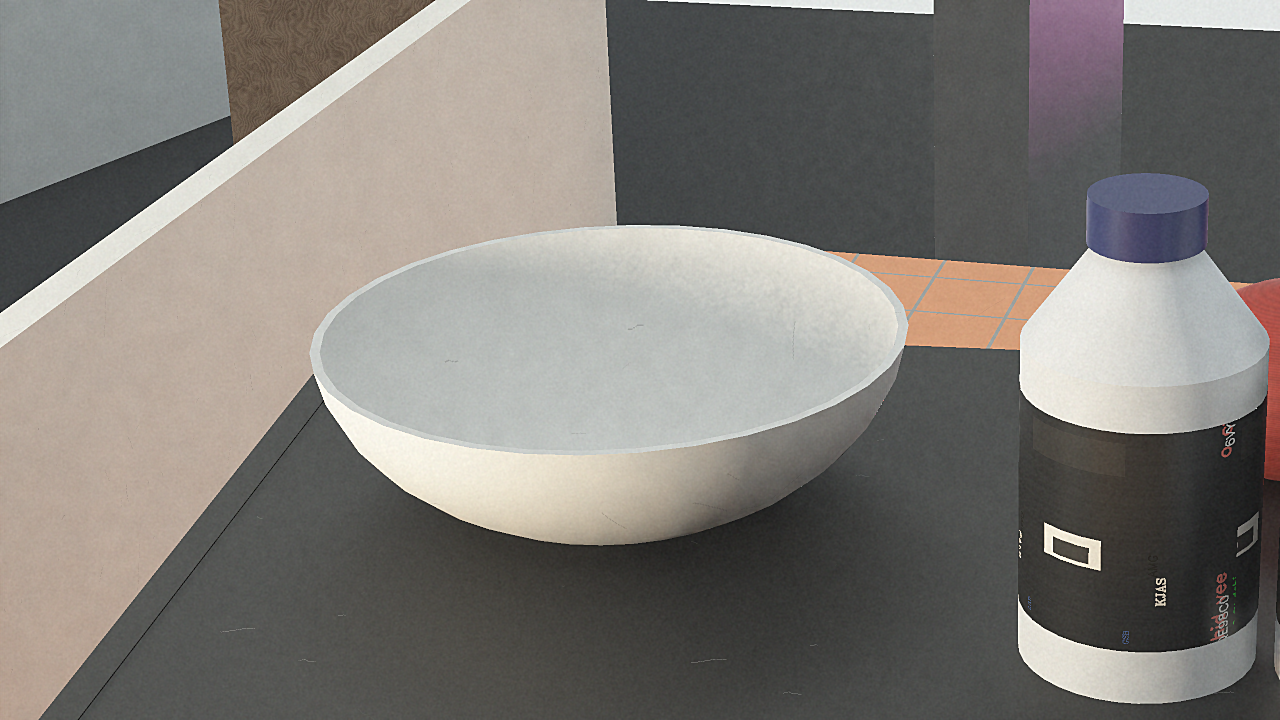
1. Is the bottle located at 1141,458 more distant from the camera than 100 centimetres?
no
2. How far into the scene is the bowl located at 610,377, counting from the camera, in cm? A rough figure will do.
92
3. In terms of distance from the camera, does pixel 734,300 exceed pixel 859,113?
no
